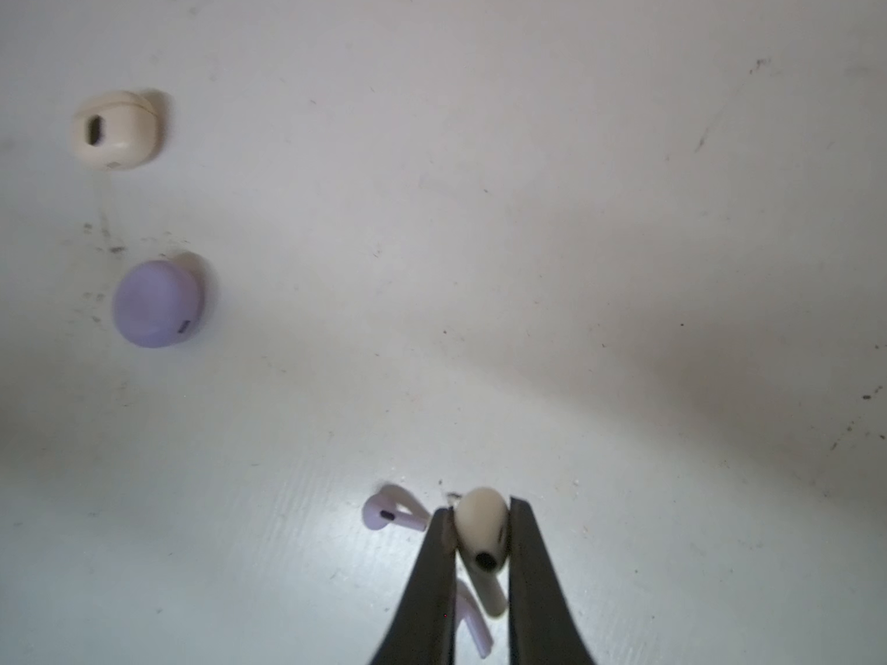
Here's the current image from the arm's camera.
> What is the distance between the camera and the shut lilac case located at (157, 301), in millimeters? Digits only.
239
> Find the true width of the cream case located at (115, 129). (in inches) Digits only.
2.4
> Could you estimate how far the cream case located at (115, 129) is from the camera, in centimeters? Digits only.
25.9
